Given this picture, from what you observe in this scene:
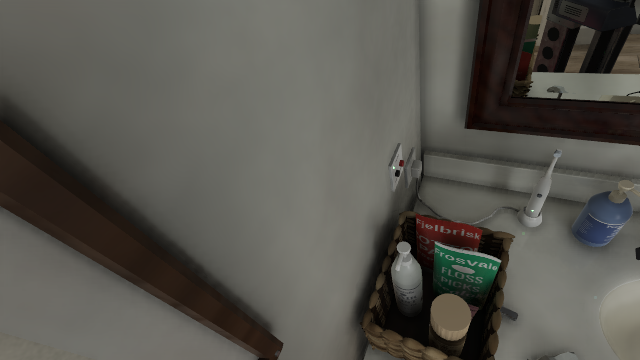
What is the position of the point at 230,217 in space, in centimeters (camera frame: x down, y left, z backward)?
(3.2, 7.7, -27.0)

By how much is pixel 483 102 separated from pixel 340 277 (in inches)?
20.92

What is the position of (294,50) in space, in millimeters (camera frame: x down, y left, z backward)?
(-127, 25, -308)

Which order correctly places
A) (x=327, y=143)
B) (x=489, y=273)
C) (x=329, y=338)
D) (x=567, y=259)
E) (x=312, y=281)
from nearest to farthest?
(x=327, y=143)
(x=312, y=281)
(x=329, y=338)
(x=489, y=273)
(x=567, y=259)

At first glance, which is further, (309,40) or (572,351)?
(572,351)

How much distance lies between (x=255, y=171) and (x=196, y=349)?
0.499 ft

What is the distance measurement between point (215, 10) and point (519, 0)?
1.954 ft

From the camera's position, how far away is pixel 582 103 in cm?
66.2

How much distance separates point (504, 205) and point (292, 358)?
75.1cm

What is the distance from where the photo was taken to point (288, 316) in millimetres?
399

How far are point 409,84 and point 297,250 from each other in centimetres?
50.5

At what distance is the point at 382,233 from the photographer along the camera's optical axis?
29.41 inches

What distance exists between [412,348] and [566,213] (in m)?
0.594

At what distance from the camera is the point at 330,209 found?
0.454 metres

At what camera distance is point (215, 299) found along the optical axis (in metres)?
0.237

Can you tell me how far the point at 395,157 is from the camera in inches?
27.32

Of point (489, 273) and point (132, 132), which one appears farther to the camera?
point (489, 273)

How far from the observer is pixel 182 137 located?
0.214 metres

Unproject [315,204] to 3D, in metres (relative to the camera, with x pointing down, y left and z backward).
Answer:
(0.032, 0.006, -0.409)

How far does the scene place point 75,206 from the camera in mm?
143

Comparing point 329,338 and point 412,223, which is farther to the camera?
point 412,223

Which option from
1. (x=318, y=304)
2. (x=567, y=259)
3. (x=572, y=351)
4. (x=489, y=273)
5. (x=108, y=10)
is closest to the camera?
(x=108, y=10)

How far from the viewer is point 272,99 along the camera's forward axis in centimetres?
29.2
